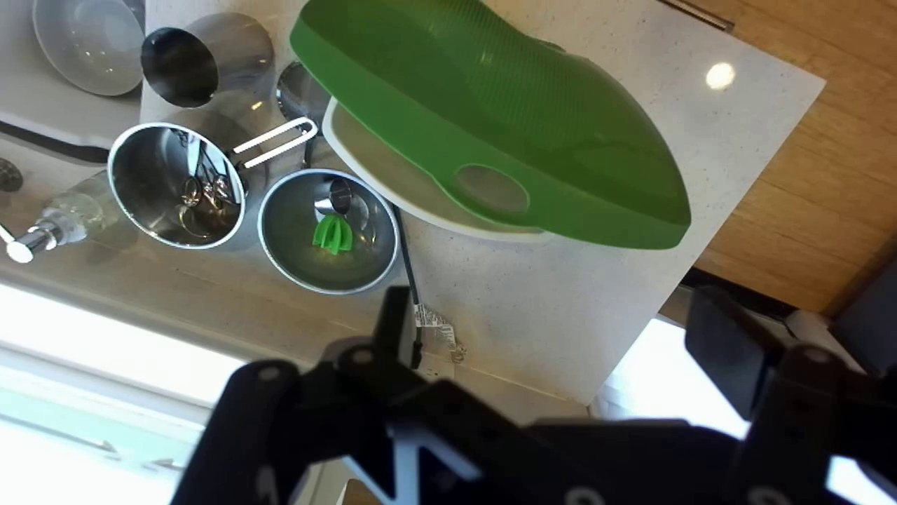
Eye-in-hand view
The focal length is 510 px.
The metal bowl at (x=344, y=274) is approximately 0.193 metres in width.
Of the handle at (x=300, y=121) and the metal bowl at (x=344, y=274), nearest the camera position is the handle.
